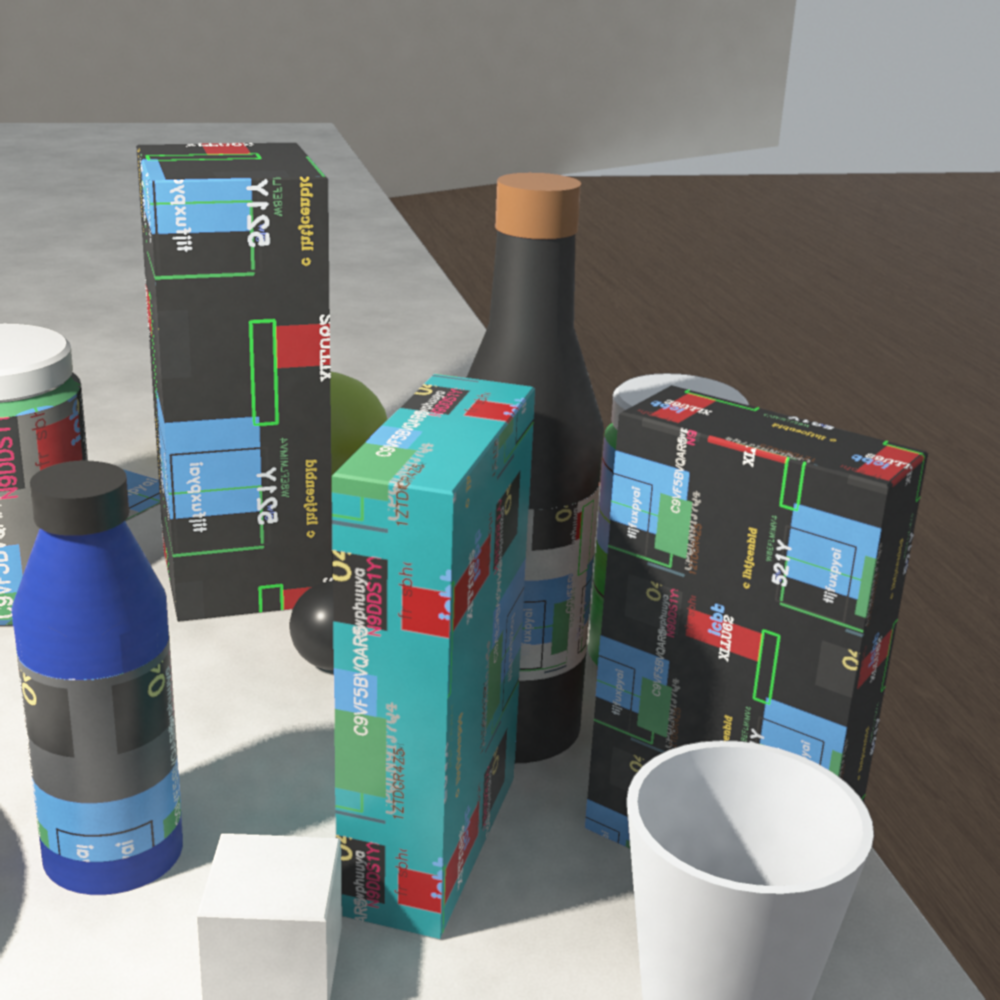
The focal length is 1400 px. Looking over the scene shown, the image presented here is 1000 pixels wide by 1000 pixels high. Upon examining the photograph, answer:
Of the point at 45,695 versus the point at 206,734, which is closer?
the point at 45,695

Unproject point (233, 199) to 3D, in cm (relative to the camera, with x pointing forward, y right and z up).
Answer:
(58.8, -11.2, 12.7)

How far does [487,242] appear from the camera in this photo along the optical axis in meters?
4.298

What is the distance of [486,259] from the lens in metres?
4.117

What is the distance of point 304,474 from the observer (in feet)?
2.131

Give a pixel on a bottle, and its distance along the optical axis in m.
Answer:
(96, 688), 0.454 m

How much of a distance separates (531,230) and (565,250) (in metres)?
0.016

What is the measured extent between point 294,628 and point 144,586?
0.524 ft

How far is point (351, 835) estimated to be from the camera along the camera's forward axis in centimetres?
46.8

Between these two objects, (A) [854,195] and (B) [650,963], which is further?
(A) [854,195]

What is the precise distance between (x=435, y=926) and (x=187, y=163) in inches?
13.43

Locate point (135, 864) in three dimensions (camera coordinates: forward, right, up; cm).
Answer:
(48.9, -12.8, -12.8)

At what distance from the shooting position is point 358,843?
0.468m

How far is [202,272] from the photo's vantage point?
59.6cm

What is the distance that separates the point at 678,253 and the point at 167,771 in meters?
3.934

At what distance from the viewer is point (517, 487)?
0.486 m

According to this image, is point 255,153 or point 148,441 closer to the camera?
point 255,153

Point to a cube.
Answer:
(270,918)

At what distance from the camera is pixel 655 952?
42.6 cm
